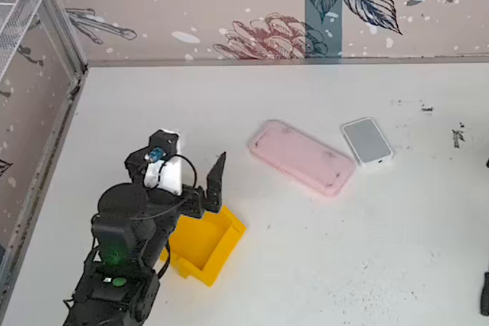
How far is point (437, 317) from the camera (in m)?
0.864
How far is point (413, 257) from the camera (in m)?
0.927
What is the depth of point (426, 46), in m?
1.252
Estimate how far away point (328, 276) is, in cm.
90.6
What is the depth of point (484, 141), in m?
1.090
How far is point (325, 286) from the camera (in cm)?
89.7
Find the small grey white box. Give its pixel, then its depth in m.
(367, 144), 1.062 m
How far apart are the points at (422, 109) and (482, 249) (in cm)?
33.3
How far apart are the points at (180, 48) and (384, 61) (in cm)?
48.9
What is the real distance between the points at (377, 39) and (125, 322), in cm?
84.9
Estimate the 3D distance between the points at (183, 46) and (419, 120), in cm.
57.5
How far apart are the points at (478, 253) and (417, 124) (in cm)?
29.7
